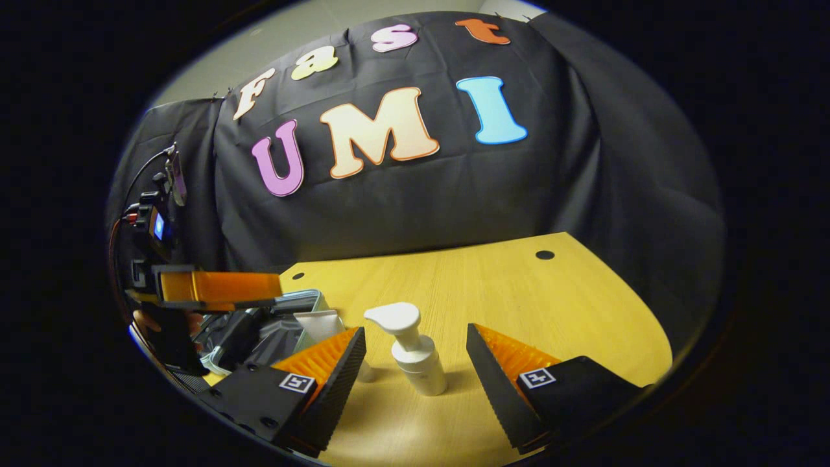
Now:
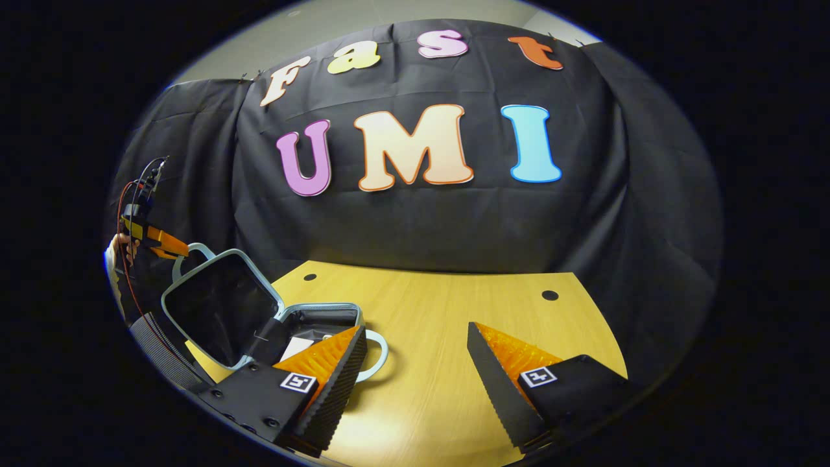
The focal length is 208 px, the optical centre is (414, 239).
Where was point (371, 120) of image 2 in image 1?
[335, 113]
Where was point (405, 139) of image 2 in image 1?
[369, 125]
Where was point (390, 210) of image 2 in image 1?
[364, 194]
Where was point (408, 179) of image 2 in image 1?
[377, 160]
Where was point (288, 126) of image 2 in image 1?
[260, 134]
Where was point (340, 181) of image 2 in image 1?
[313, 175]
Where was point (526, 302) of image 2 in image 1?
[521, 266]
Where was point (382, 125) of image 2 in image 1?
[345, 116]
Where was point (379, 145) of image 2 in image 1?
[345, 134]
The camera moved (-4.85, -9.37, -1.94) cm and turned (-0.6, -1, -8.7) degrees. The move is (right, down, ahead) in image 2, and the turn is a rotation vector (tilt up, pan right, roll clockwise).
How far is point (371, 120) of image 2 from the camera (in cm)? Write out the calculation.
Same point in image 1: (335, 113)
Lens distortion: too large to triangulate
Depth ~ 62.2 cm
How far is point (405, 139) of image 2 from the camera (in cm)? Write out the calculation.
Same point in image 1: (369, 125)
Lens distortion: too large to triangulate
Depth ~ 62.6 cm
